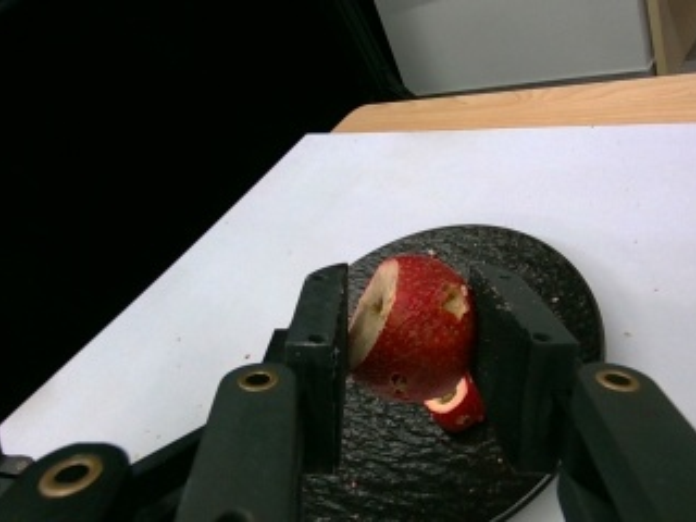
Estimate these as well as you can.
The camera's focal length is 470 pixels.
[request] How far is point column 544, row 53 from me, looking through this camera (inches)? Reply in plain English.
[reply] From where the picture was taken, point column 544, row 53 is about 54.6 in away.
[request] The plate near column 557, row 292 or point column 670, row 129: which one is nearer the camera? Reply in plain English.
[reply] Of the plate near column 557, row 292 and point column 670, row 129, the camera is closer to the plate near column 557, row 292.
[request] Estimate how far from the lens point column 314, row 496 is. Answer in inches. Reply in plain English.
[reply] The distance between the lens and point column 314, row 496 is 9.5 in.
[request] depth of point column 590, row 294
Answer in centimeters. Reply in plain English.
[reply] The estimated depth of point column 590, row 294 from the camera is 23.2 cm.
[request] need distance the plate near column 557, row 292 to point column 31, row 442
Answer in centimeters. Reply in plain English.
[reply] The segment joining the plate near column 557, row 292 and point column 31, row 442 has a length of 50.9 cm.
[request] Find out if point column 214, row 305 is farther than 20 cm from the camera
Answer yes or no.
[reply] yes
